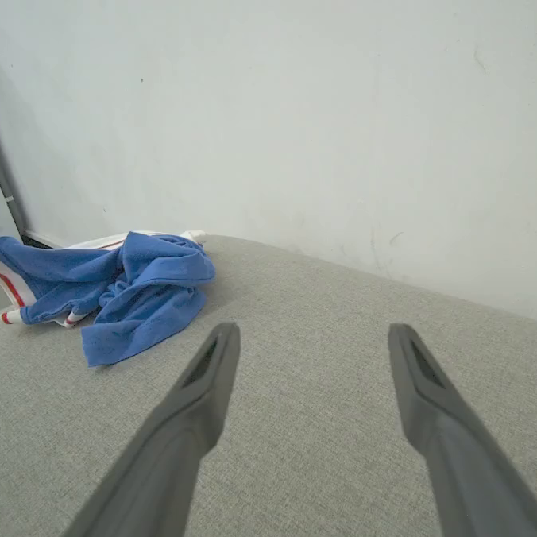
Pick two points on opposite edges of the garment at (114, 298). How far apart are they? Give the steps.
True span ≈ 18.0 cm
Opposite edges: (12, 302), (204, 295)
Span in the image = √((204 − 12)² + (302 − 295)²) = 192 px
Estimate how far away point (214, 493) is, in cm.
21.5
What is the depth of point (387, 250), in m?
0.61
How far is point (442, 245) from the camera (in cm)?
54.8
